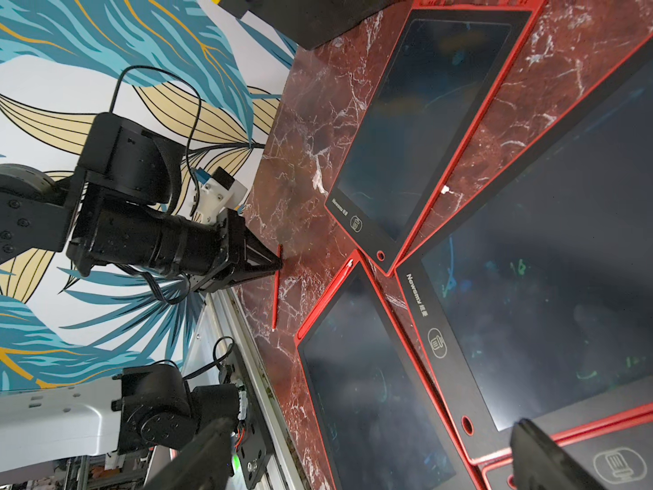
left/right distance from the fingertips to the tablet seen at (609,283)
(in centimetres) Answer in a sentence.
The TCP must translate sideways to align with the tablet seen at (609,283), by 12.2 centimeters to the right.
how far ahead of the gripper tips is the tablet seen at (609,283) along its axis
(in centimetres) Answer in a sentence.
The remaining forward travel before the fingers are even with the tablet seen at (609,283) is 7.1 centimeters.
